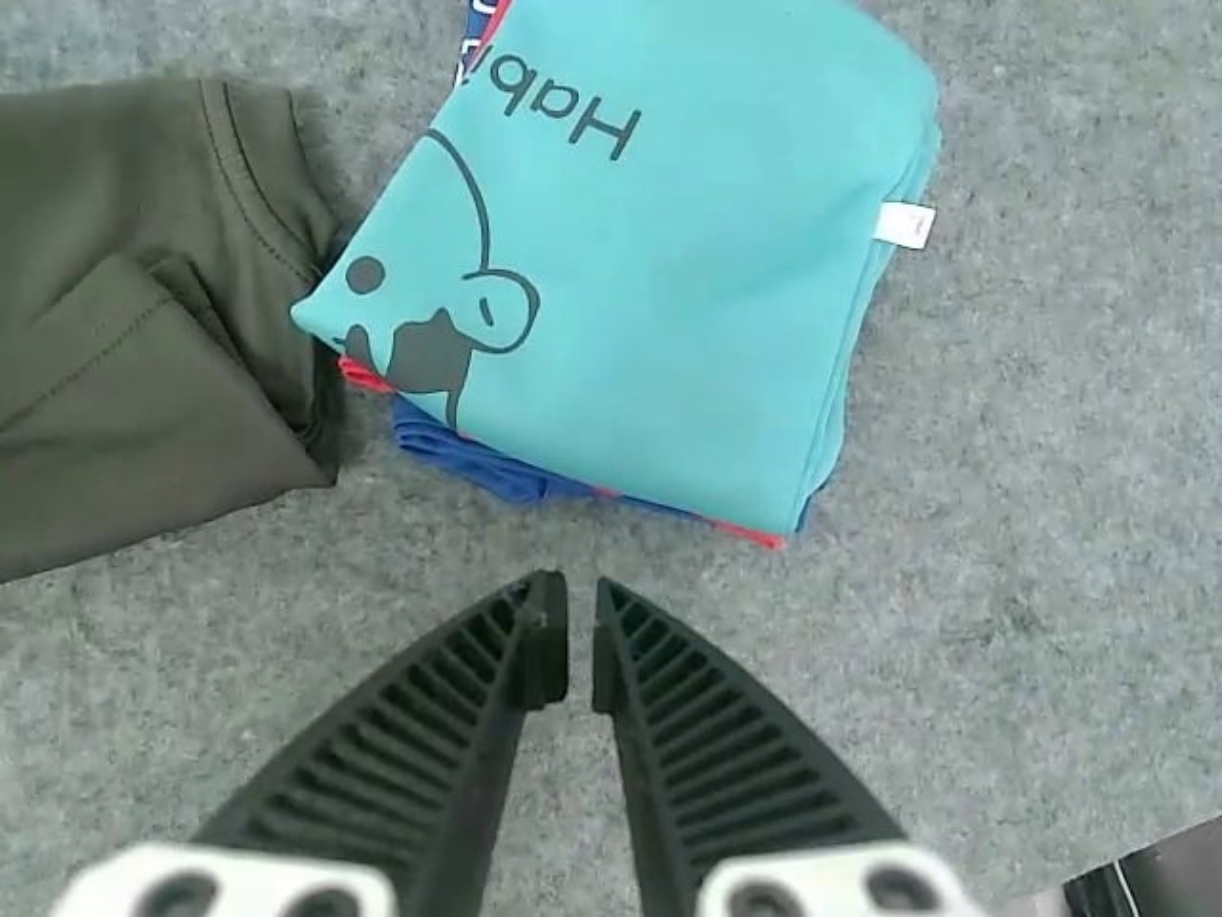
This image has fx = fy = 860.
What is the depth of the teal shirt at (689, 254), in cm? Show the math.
Physical size ≈ 13.4 cm
Endpoints: (417, 144), (861, 324)
Size in pixels = √((861 - 417)² + (324 - 144)²) = 479 px
Depth = focal length · physical size / size in pixels = 860 · 13.4 / 479 = 24.1 cm
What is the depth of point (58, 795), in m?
0.251
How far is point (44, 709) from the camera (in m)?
0.252
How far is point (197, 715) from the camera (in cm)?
26.1
